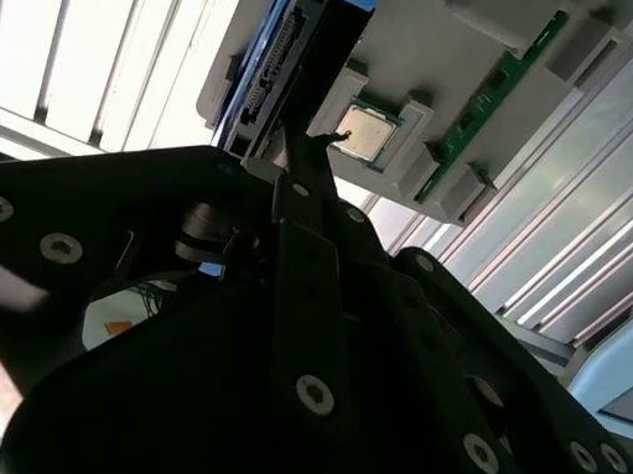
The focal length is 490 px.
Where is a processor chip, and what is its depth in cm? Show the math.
Pixel: (372, 130)
Edge pixels: (349, 154), (377, 111)
Apparent size = √((377 - 349)² + (154 - 111)²) = 51 px
Actual size ≈ 3.2 cm
Depth = focal length × actual size / apparent size = 490 × 3.2 / 51 = 30.7 cm
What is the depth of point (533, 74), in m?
0.293
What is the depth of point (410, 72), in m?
0.296
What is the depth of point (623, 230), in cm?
36.0
